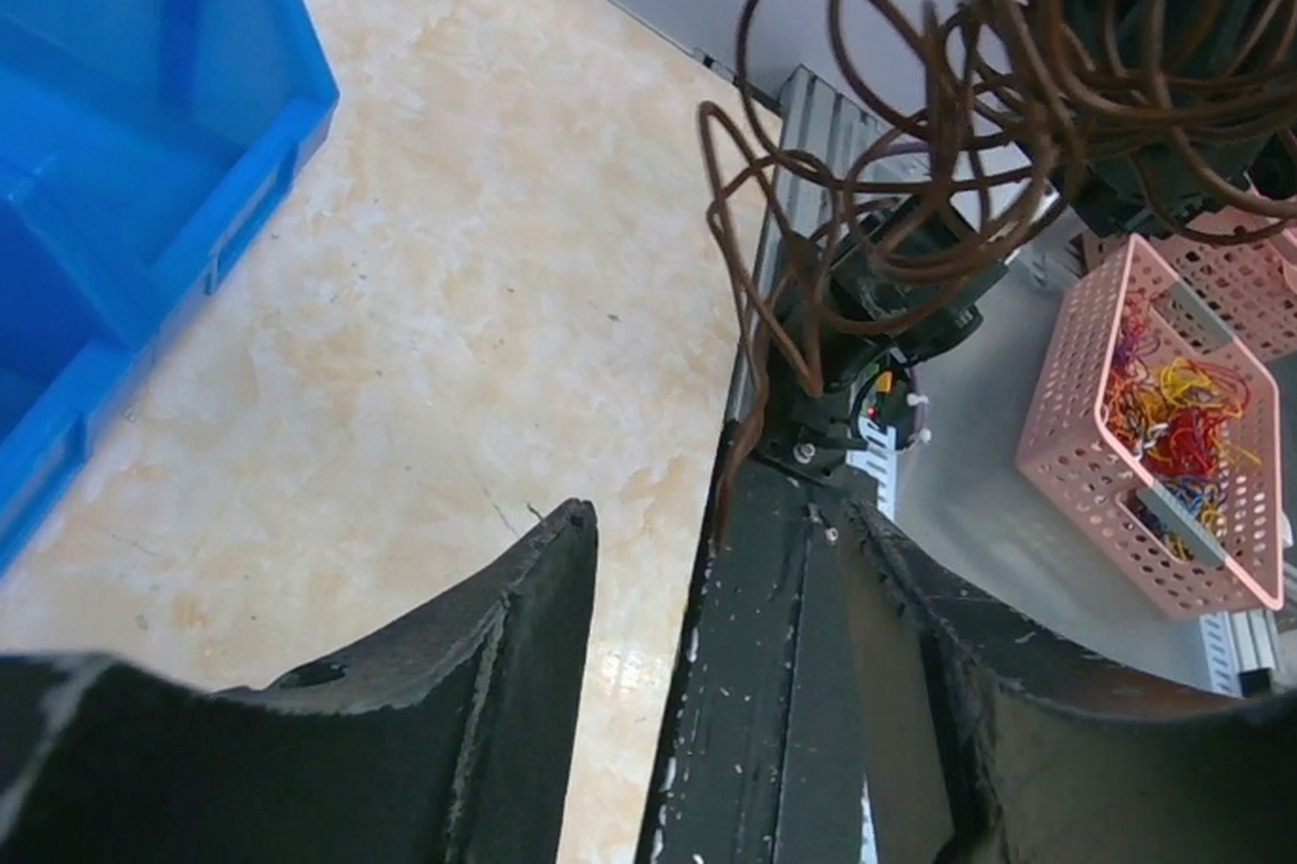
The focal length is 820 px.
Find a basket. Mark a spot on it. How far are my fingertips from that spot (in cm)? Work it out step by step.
Where the fingertips would meet: pixel (714, 517), depth ≈ 14.9 cm
Basket: pixel (1082, 467), depth ≈ 59.3 cm
Forward = object depth − fingertip depth = 59.3 − 14.9 = 44.4 cm
Right of the fingertips ≈ 26.8 cm
Down from the fingertips ≈ 2.3 cm
Straight-line distance = √(forward² + right² + down²) = √(44.4² + 26.8² + 2.3²) = 51.9 cm
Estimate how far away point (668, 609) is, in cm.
42.4
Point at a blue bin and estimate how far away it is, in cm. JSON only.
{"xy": [120, 93], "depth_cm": 37.9}
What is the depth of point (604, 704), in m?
0.383
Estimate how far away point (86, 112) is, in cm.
36.9
